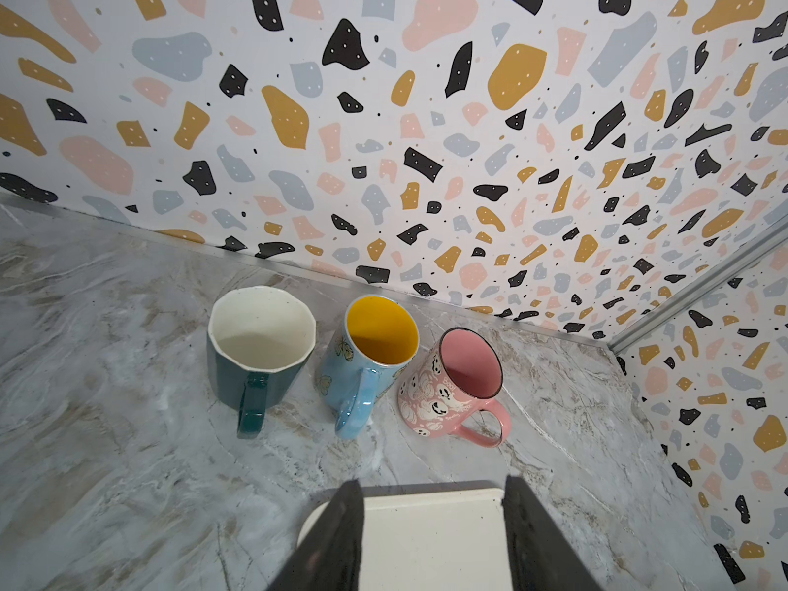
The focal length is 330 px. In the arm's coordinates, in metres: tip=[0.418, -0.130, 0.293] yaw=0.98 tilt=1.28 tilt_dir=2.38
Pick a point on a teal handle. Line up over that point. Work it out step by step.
Teal handle: at (252, 407)
Spot straight below the gripper: below the image
Offset right in the image ≈ -0.060 m
Offset up in the image ≈ 0.102 m
Image right, in the arm's axes = (cos(yaw), sin(yaw)) = (cos(0.98), sin(0.98)) = (0.557, 0.830)
Image up, in the arm's axes = (-sin(yaw), cos(yaw)) = (-0.830, 0.557)
Move = offset right × image right + offset up × image up = -0.060 × (0.557, 0.830) + 0.102 × (-0.830, 0.557) = (-0.118, 0.007) m
Goal = tip + move = (0.418, -0.130) + (-0.118, 0.007) = (0.300, -0.123) m
Distance to move = √((-0.118)² + 0.007²) = 0.118 m
Lined up before moving (within 0.02 m)? 0.118 ≥ 0.02, so no
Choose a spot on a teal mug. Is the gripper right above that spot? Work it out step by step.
Teal mug: at (262, 325)
Spot straight below the gripper: below the image
Offset right in the image ≈ -0.079 m
Offset up in the image ≈ 0.190 m
Image right, in the arm's axes = (cos(yaw), sin(yaw)) = (cos(0.98), sin(0.98)) = (0.557, 0.830)
Image up, in the arm's axes = (-sin(yaw), cos(yaw)) = (-0.830, 0.557)
Move = offset right × image right + offset up × image up = -0.079 × (0.557, 0.830) + 0.190 × (-0.830, 0.557) = (-0.202, 0.040) m
Goal = tip + move = (0.418, -0.130) + (-0.202, 0.040) = (0.216, -0.090) m
Distance to move = √((-0.202)² + 0.040²) = 0.206 m
Lined up (within 0.02 m)? 0.206 ≥ 0.02, so no
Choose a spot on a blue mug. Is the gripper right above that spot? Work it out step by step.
Blue mug: at (374, 341)
Spot straight below the gripper: below the image
Offset right in the image ≈ 0.038 m
Offset up in the image ≈ 0.223 m
Image right, in the arm's axes = (cos(yaw), sin(yaw)) = (cos(0.98), sin(0.98)) = (0.557, 0.830)
Image up, in the arm's axes = (-sin(yaw), cos(yaw)) = (-0.830, 0.557)
Move = offset right × image right + offset up × image up = 0.038 × (0.557, 0.830) + 0.223 × (-0.830, 0.557) = (-0.164, 0.156) m
Goal = tip + move = (0.418, -0.130) + (-0.164, 0.156) = (0.254, 0.026) m
Distance to move = √((-0.164)² + 0.156²) = 0.226 m
Lined up (within 0.02 m)? 0.226 ≥ 0.02, so no
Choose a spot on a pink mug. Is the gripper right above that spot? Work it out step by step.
Pink mug: at (452, 388)
Spot straight below the gripper: below the image
Offset right in the image ≈ 0.117 m
Offset up in the image ≈ 0.160 m
Image right, in the arm's axes = (cos(yaw), sin(yaw)) = (cos(0.98), sin(0.98)) = (0.557, 0.830)
Image up, in the arm's axes = (-sin(yaw), cos(yaw)) = (-0.830, 0.557)
Move = offset right × image right + offset up × image up = 0.117 × (0.557, 0.830) + 0.160 × (-0.830, 0.557) = (-0.068, 0.186) m
Goal = tip + move = (0.418, -0.130) + (-0.068, 0.186) = (0.350, 0.056) m
Distance to move = √((-0.068)² + 0.186²) = 0.198 m
Lined up (within 0.02 m)? 0.198 ≥ 0.02, so no
